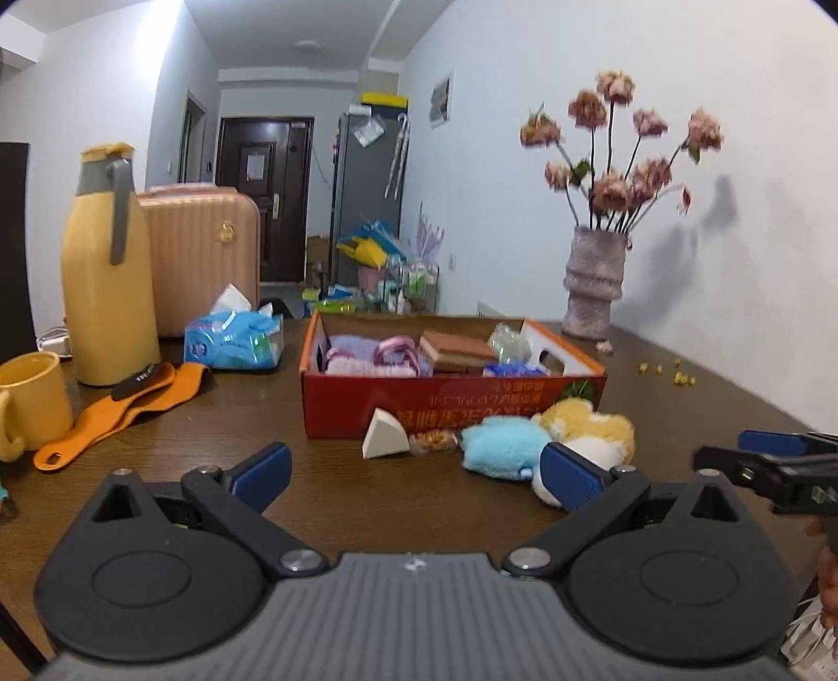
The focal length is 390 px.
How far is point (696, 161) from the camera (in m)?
0.556
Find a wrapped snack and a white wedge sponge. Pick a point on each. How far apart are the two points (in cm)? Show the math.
Wrapped snack: at (432, 440), depth: about 36.6 cm
White wedge sponge: at (385, 435), depth: about 34.3 cm
Difference in the image plane: about 4.4 cm
Depth difference = 36.6 - 34.3 = 2.3 cm
Total distance = sqrt(difference in the image plane^2 + depth difference^2) = sqrt(4.4^2 + 2.3^2) = 5.0 cm
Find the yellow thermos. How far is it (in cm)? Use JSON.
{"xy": [108, 267], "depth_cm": 35.5}
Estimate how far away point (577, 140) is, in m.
1.060
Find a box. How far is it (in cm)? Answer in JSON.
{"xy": [451, 404], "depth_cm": 37.4}
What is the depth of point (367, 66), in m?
3.114
